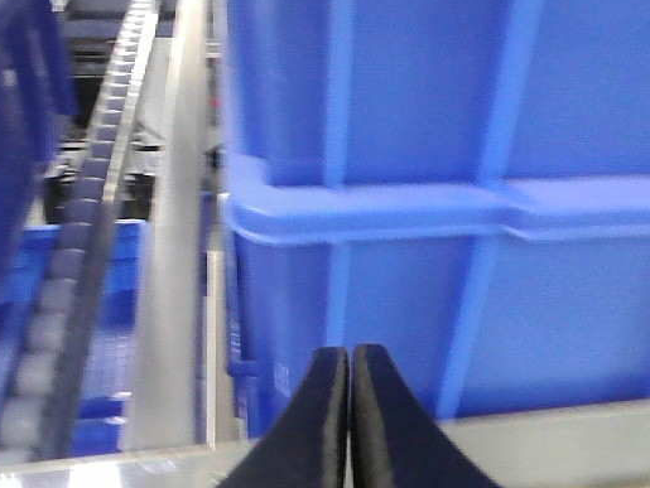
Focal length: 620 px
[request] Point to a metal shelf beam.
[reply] x=649, y=444
